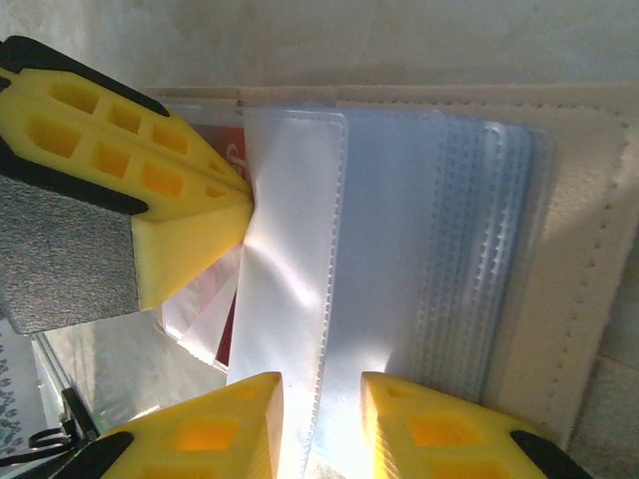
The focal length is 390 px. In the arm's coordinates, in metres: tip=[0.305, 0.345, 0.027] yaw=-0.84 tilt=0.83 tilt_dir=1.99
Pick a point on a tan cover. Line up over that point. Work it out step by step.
Tan cover: at (553, 323)
Where the gripper would land: (344, 379)
Gap right in the picture ≈ 0.042 m
Gap up in the picture ≈ 0.026 m
Picture right, in the arm's axes = (cos(yaw), sin(yaw)) = (cos(-0.84), sin(-0.84)) = (0.667, -0.745)
Picture up, in the arm's axes = (-sin(yaw), cos(yaw)) = (0.745, 0.667)
Move = gap right × picture right + gap up × picture up = 0.042 × (0.667, -0.745) + 0.026 × (0.745, 0.667) = (0.047, -0.014) m
Target = tip + move = (0.305, 0.345) + (0.047, -0.014) = (0.352, 0.331) m
Length of the move = √(0.047² + (-0.014)²) = 0.049 m
Already lined up (within 0.02 m)? 0.049 ≥ 0.02, so no
